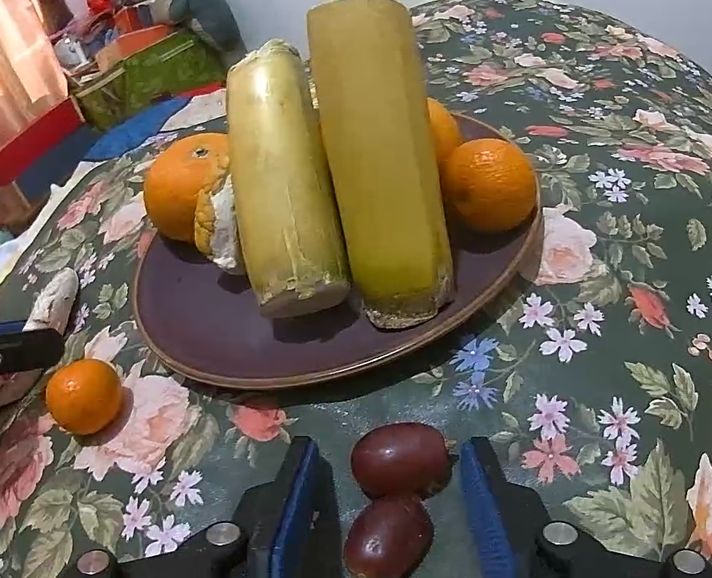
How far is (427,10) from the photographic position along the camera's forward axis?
506 mm

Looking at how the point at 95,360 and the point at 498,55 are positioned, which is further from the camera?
the point at 498,55

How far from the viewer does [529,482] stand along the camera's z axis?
0.104m

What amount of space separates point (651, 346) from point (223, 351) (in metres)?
0.157

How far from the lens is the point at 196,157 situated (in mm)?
200

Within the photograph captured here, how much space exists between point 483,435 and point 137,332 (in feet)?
0.530

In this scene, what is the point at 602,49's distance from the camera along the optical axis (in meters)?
0.385

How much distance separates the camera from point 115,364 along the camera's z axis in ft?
0.589

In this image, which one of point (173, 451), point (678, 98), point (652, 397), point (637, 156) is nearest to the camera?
point (652, 397)

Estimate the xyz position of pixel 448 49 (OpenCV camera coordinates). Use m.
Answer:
(0.094, -0.265, 0.426)

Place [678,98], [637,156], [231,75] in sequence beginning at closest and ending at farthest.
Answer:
[231,75]
[637,156]
[678,98]

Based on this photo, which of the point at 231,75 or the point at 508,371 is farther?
the point at 231,75

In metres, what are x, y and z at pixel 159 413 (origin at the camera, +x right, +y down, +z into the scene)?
(-0.076, 0.045, 0.152)

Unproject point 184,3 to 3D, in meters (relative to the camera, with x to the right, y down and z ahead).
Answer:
(-0.637, -1.064, 1.288)

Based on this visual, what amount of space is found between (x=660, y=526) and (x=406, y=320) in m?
0.102

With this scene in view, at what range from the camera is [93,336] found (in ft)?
0.649

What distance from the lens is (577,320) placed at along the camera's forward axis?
5.44 inches

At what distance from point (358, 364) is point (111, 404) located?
0.099m

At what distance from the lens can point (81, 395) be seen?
0.457 ft

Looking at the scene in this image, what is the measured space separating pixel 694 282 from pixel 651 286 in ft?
0.083

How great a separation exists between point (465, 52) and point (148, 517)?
0.484 meters

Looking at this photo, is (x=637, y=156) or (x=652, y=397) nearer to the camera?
(x=652, y=397)

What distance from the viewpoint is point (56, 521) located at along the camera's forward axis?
4.65 inches
